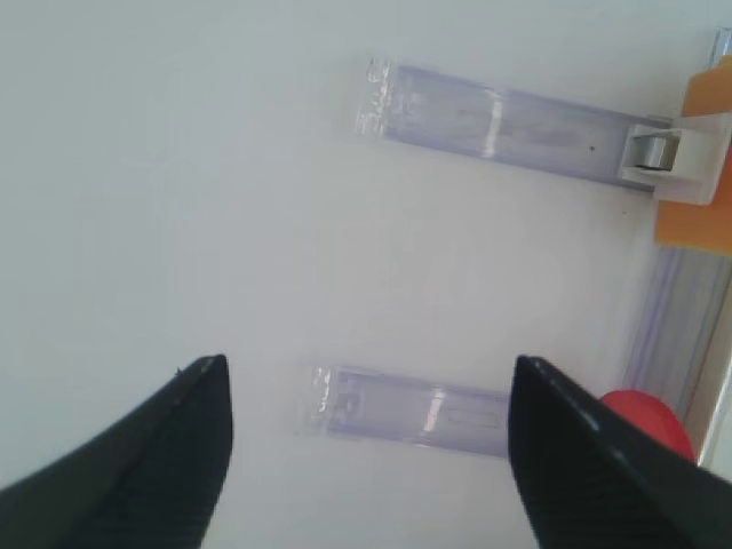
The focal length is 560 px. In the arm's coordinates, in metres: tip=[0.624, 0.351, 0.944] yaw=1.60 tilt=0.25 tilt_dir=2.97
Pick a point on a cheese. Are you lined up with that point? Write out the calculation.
Cheese: pixel (709, 150)
Spot straight below the gripper: (349, 266)
Error right in the image ≈ 0.149 m
Error up in the image ≈ 0.054 m
Image right, in the arm's axes = (cos(yaw), sin(yaw)) = (cos(1.60), sin(1.60)) = (-0.029, 1.000)
Image up, in the arm's axes = (-sin(yaw), cos(yaw)) = (-1.000, -0.029)
Move = error right × image right + error up × image up = 0.149 × (-0.029, 1.000) + 0.054 × (-1.000, -0.029) = (-0.058, 0.147) m
Target = tip + move = (0.624, 0.351) + (-0.058, 0.147) = (0.566, 0.498) m
Length of the move = √((-0.058)² + 0.147²) = 0.158 m
Lined up (within 0.02 m)? 0.158 ≥ 0.02, so no
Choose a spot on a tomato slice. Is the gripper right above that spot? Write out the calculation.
Tomato slice: pixel (658, 424)
Spot straight below the gripper: (349, 266)
Error right in the image ≈ 0.127 m
Error up in the image ≈ -0.061 m
Image right, in the arm's axes = (cos(yaw), sin(yaw)) = (cos(1.60), sin(1.60)) = (-0.029, 1.000)
Image up, in the arm's axes = (-sin(yaw), cos(yaw)) = (-1.000, -0.029)
Move = error right × image right + error up × image up = 0.127 × (-0.029, 1.000) + (-0.061) × (-1.000, -0.029) = (0.057, 0.129) m
Target = tip + move = (0.624, 0.351) + (0.057, 0.129) = (0.681, 0.480) m
Length of the move = √(0.057² + 0.129²) = 0.141 m
Lined up (within 0.02 m)? 0.141 ≥ 0.02, so no
